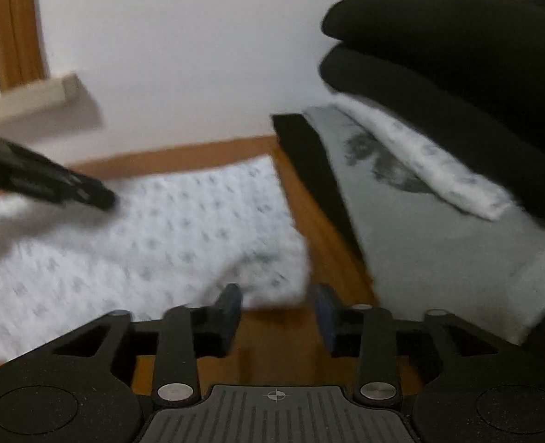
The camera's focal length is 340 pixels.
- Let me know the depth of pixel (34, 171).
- ~21.7 cm
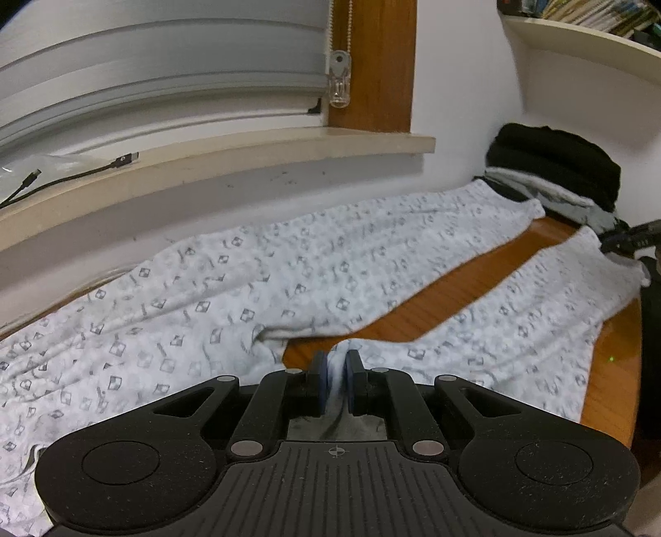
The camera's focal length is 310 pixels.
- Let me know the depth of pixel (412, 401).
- ~8.0 cm
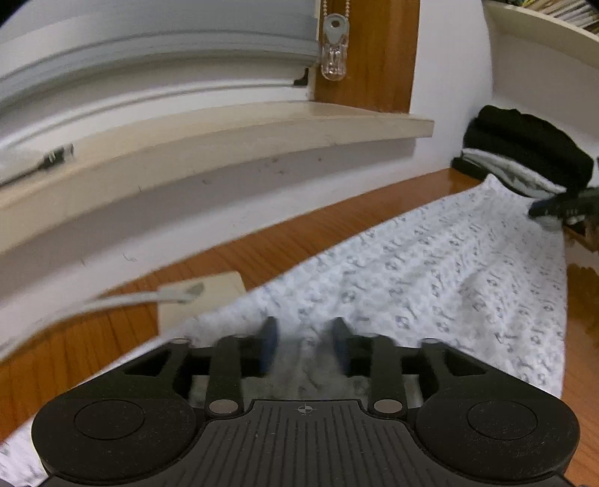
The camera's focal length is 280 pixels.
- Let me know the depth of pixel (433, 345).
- ~9.1 cm
